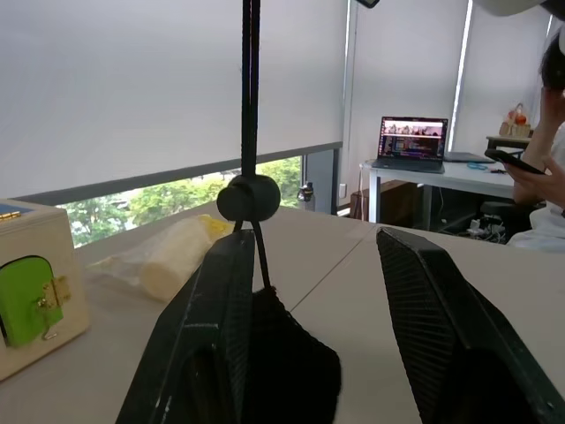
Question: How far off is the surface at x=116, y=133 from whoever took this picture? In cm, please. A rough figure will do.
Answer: 74

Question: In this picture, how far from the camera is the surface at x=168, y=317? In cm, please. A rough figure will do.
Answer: 7

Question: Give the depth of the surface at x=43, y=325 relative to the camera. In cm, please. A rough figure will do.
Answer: 30

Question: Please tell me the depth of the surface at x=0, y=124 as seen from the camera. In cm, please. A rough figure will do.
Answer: 57

